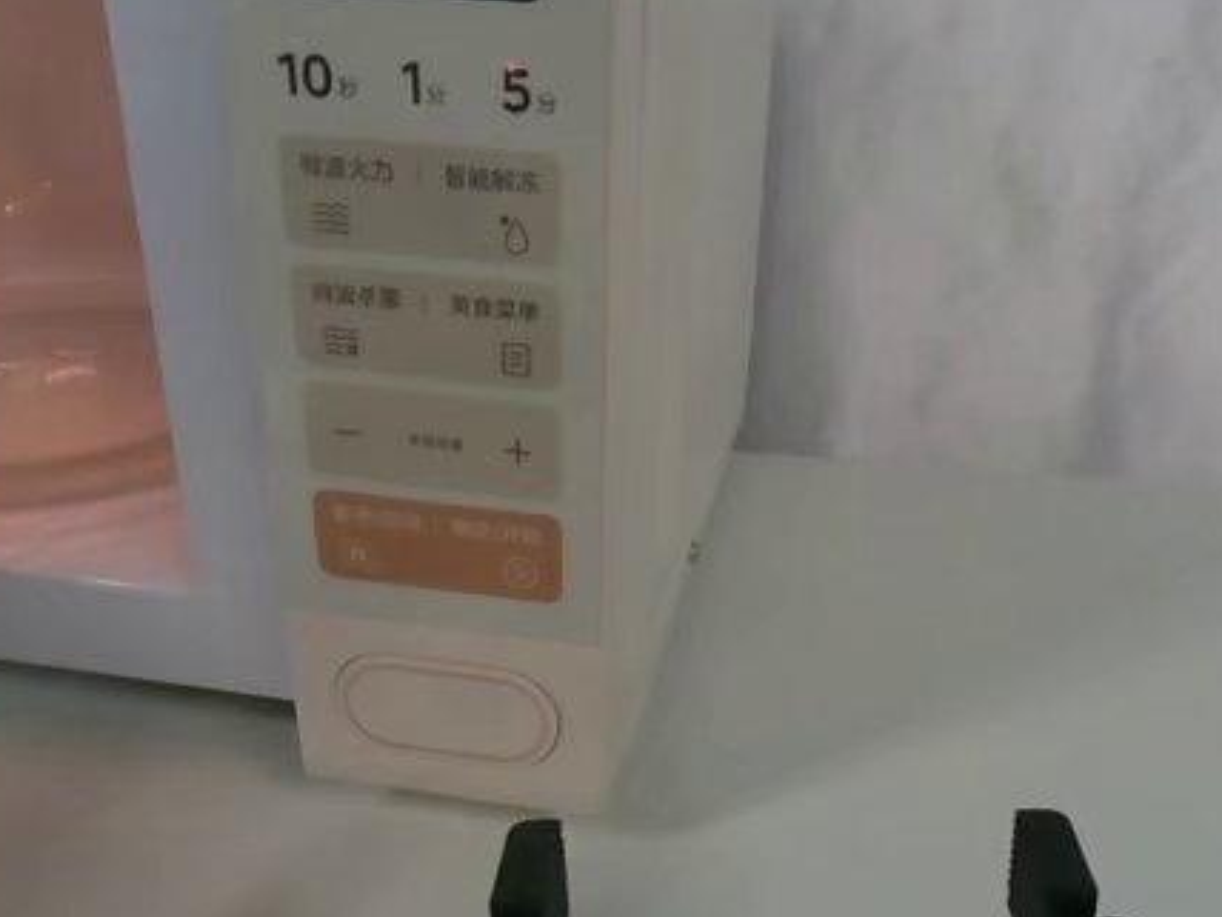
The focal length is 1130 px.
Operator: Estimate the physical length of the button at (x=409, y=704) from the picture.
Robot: approximately 0.055 m
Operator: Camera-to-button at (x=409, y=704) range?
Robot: approximately 0.279 m
